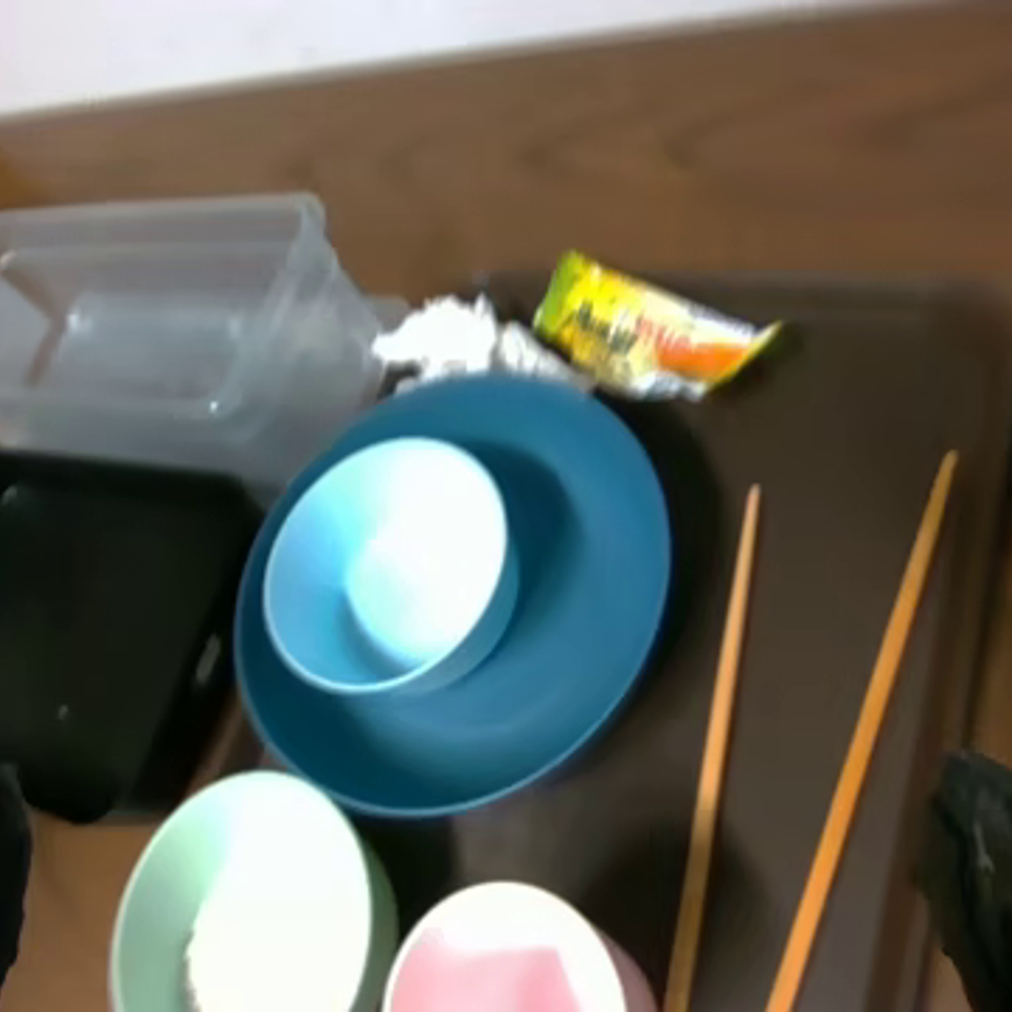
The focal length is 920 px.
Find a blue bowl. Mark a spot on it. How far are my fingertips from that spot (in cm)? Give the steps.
Where the fingertips would meet: at (456, 837), depth ≈ 9.5 cm
Blue bowl: at (394, 560), depth ≈ 44.9 cm
Ahead = object depth - fingertip depth = 44.9 - 9.5 = 35.4 cm
Right of the fingertips ≈ -3.1 cm
Down from the fingertips ≈ -0.6 cm
Total distance = √(ahead² + right² + down²) = √(35.4² + (-3.1)² + (-0.6)²) = 35.5 cm
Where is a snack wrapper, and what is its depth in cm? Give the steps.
Position in the image: (656, 347)
Edge pixels: (633, 393), (668, 292)
Size in the image = √((668 - 633)² + (393 - 292)²) = 107 px
Actual size ≈ 5.3 cm
Distance = focal length × actual size / size in the image = 920 × 5.3 / 107 = 45.6 cm
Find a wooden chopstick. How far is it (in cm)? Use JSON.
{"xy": [833, 841], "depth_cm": 32.2}
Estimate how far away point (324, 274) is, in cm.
46.9
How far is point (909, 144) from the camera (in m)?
0.455
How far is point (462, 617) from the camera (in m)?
0.418
